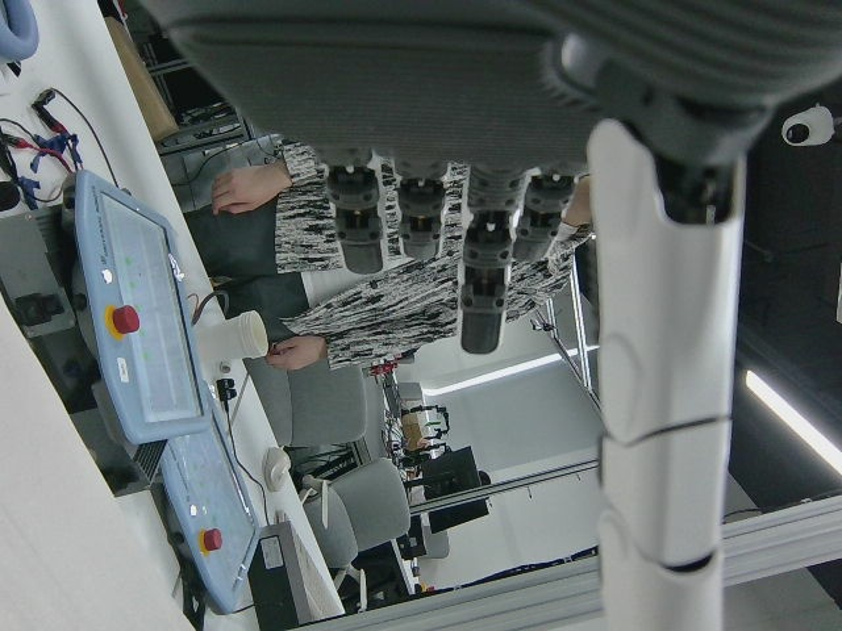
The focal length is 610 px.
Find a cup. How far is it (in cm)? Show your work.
Pixel: (238, 338)
Edges: (228, 319), (236, 359)
Span in pixels = √((236 − 228)² + (359 − 319)²) = 41 px
Real span ≈ 7.0 cm
Depth = focal length × real span ÷ span in pixels = 610 × 7.0 ÷ 41 = 104.1 cm
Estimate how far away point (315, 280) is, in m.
1.41
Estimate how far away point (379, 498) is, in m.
2.56
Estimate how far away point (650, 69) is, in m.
0.07
